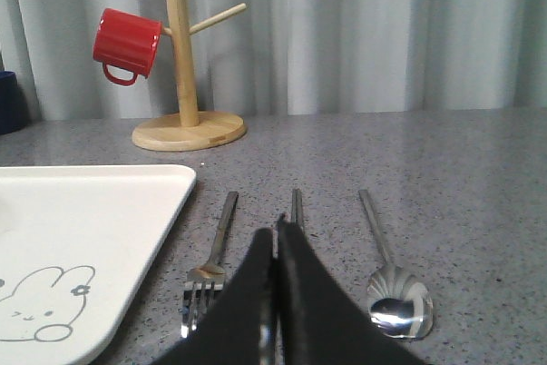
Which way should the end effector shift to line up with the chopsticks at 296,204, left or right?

right

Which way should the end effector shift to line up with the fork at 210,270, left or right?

left

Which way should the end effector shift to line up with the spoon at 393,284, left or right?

right

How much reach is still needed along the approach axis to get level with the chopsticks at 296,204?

24.9 cm

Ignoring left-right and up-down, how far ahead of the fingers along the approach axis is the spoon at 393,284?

12.7 cm

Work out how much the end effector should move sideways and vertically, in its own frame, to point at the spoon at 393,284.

right by 7.1 cm / down by 10.9 cm

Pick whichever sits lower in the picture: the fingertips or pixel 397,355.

pixel 397,355

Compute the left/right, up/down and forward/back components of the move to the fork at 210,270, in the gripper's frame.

left by 4.1 cm / down by 10.3 cm / forward by 13.2 cm

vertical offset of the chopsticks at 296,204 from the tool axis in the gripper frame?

down by 12.3 cm

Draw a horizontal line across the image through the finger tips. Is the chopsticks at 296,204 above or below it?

above

